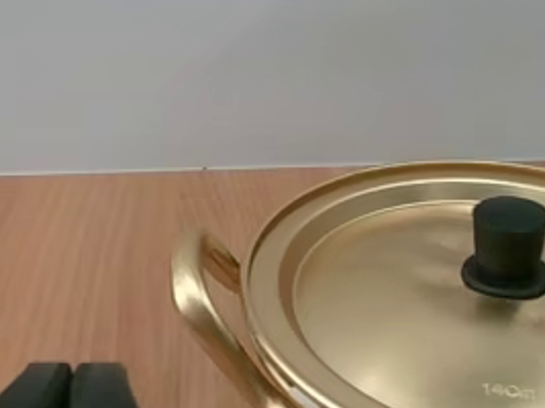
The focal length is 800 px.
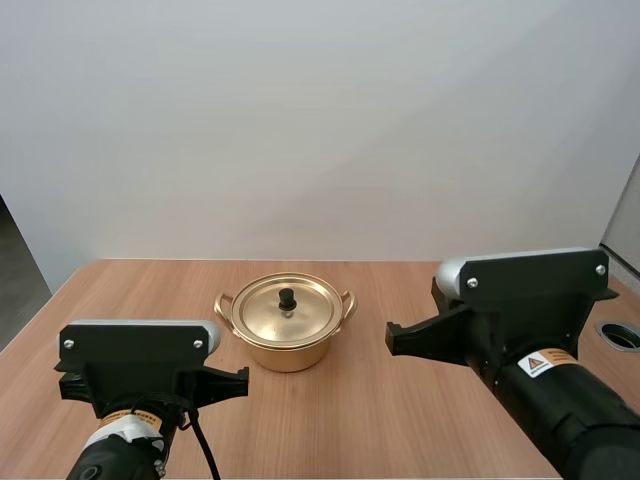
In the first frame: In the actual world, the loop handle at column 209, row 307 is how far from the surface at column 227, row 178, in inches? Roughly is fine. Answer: ~10 in.
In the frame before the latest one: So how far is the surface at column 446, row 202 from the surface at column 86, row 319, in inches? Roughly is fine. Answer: ~7 in.
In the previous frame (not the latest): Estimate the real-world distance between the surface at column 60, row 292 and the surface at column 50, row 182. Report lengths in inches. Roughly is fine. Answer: ~5 in.
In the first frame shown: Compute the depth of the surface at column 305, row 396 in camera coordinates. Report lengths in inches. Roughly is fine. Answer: ~9 in.
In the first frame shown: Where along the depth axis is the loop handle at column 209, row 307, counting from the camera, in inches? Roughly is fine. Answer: ~9 in.
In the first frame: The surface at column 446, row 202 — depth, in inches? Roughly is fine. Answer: ~13 in.
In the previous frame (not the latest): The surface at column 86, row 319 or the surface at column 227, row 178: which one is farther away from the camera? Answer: The surface at column 227, row 178.
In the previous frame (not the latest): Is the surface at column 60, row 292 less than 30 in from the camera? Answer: Yes.
